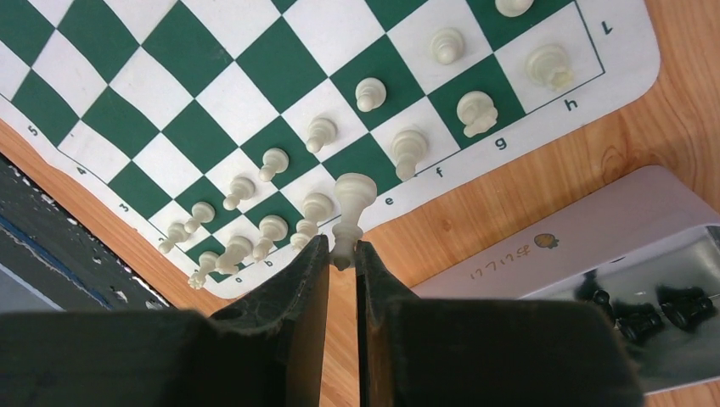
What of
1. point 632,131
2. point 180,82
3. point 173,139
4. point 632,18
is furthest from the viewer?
point 173,139

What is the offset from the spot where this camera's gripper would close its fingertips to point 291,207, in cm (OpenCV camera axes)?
(-3.8, -1.4, 9.6)

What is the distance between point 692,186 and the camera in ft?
0.634

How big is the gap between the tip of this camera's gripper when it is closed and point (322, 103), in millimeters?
89

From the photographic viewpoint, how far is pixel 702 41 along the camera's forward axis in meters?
0.158

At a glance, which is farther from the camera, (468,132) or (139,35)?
(139,35)

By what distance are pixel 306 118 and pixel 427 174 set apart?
77mm

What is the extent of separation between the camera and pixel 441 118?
0.194 metres

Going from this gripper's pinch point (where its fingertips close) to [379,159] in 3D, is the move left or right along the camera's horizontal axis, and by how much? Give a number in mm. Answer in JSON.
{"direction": "right", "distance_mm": 20}

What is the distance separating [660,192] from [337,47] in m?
0.172

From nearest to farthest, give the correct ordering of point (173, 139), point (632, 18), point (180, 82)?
point (632, 18)
point (180, 82)
point (173, 139)

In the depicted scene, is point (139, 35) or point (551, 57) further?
point (139, 35)

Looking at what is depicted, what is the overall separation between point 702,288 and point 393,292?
0.252 metres

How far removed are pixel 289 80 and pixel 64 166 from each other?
0.186m

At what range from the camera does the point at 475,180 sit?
0.213m

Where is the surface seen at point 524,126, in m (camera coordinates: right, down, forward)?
(0.088, -0.039, 0.190)

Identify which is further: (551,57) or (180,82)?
(180,82)

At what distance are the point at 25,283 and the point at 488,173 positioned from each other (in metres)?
0.429

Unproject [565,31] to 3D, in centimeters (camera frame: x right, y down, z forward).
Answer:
(9.4, -7.7, 16.3)

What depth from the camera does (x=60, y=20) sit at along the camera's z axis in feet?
0.650

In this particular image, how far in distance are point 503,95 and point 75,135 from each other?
0.266 metres

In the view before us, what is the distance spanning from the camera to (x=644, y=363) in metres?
0.230

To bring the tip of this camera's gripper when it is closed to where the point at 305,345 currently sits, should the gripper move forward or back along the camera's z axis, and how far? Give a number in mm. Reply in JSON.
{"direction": "back", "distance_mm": 69}

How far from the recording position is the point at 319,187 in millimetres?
232

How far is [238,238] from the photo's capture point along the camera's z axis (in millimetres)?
267

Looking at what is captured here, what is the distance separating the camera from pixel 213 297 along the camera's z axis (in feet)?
1.044

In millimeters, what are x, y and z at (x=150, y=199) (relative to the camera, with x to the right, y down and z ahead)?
(-149, -1, 262)
